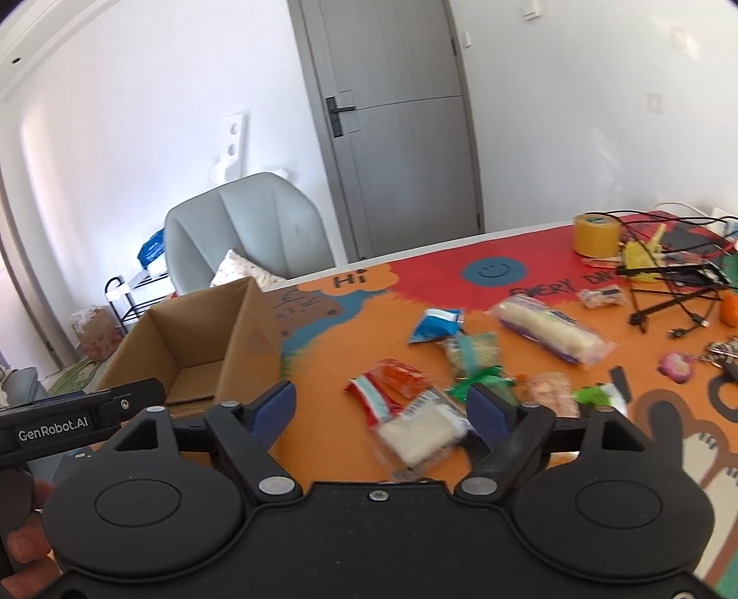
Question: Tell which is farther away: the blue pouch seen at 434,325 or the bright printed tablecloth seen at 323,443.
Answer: The blue pouch is the more distant one.

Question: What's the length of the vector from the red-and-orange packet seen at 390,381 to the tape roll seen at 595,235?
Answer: approx 0.377 m

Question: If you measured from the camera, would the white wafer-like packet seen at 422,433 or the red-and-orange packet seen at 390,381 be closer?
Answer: The white wafer-like packet is closer to the camera.

